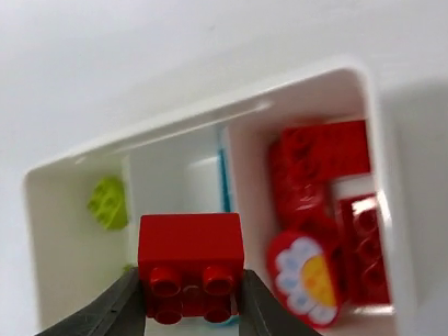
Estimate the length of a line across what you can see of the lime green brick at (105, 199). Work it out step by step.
Real size ≈ 4.2 cm
Edge pixels: (103, 177), (109, 230)
Size in the image = √((109 - 103)² + (230 - 177)²) = 53 px
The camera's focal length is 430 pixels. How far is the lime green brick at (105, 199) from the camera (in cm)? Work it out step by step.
Distance from the camera = focal length × real size / size in the image = 430 × 4.2 / 53 = 34.1 cm
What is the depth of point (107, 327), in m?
0.093
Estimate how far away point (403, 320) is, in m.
0.173
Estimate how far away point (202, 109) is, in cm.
22.6
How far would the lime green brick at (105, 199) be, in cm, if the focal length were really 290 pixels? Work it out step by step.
Distance from the camera = focal length × real size / size in the image = 290 × 4.2 / 53 = 23.0 cm
